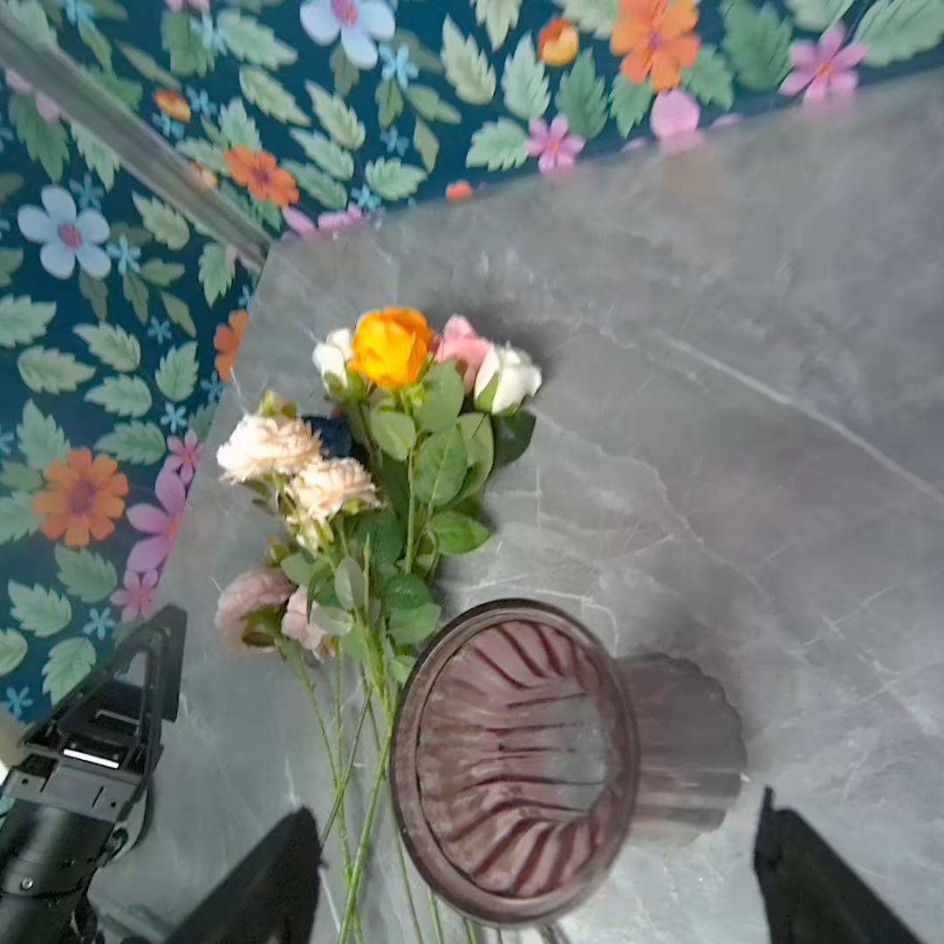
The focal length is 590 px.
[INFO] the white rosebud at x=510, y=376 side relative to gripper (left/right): left
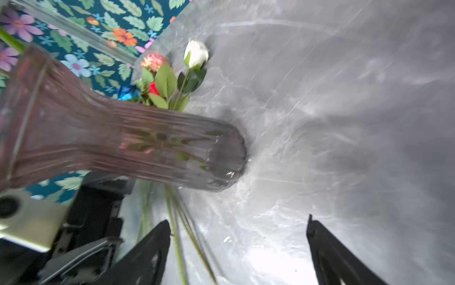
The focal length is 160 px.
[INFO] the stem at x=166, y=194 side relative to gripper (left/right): left
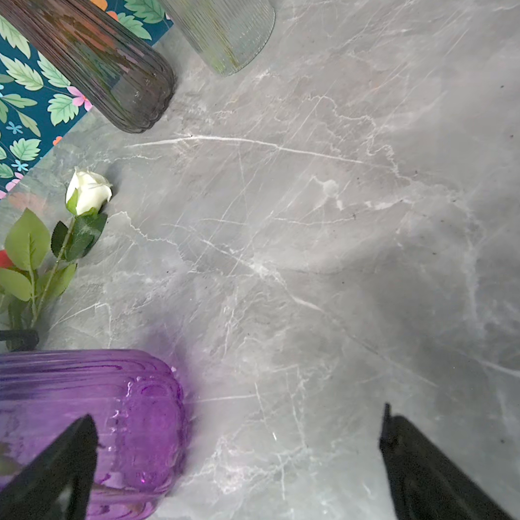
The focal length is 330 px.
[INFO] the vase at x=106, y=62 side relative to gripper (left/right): left
